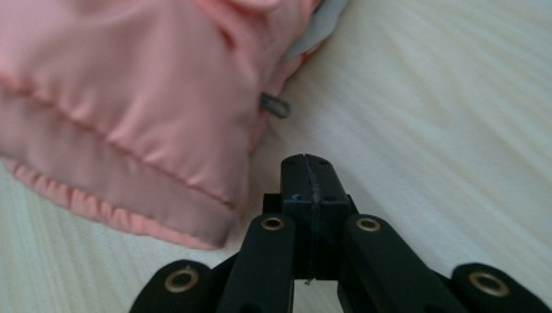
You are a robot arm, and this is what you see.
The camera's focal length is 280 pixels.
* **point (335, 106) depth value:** 14.5 cm
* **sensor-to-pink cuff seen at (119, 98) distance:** 7.8 cm
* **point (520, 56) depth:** 14.3 cm
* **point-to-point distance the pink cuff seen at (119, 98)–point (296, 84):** 9.5 cm
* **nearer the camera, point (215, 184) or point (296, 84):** point (215, 184)
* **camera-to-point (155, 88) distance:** 8.0 cm
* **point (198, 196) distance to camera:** 8.6 cm
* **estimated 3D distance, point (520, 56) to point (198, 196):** 17.1 cm
